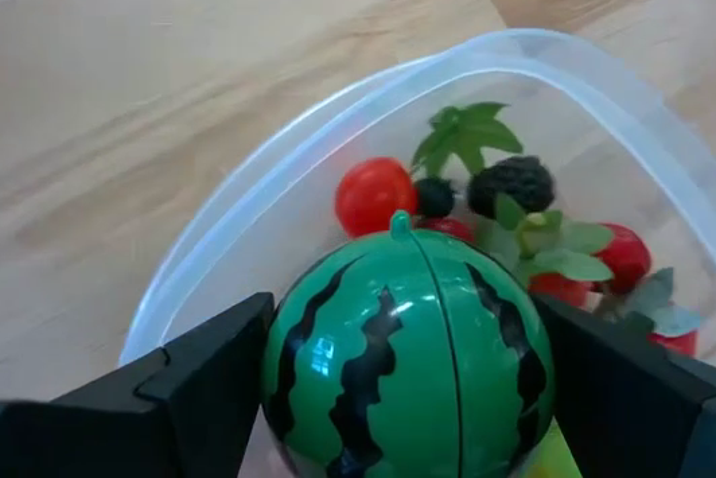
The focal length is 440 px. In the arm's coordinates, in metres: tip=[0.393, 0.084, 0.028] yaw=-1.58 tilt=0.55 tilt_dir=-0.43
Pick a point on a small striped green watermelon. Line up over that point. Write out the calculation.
Small striped green watermelon: pixel (409, 370)
Spot straight below the gripper: (409, 316)
Gap right in the picture ≈ -0.012 m
Gap up in the picture ≈ -0.008 m
Picture right, in the arm's axes = (cos(yaw), sin(yaw)) = (cos(-1.58), sin(-1.58)) = (-0.009, -1.000)
Picture up, in the arm's axes = (-sin(yaw), cos(yaw)) = (1.000, -0.009)
Move = gap right · picture right + gap up · picture up = -0.012 · (-0.009, -1.000) + (-0.008) · (1.000, -0.009) = (-0.008, 0.012) m
Target = tip + move = (0.393, 0.084) + (-0.008, 0.012) = (0.385, 0.096) m
Length of the move = √((-0.008)² + 0.012²) = 0.014 m
Already lined up (within 0.02 m)? 0.014 < 0.02, so yes
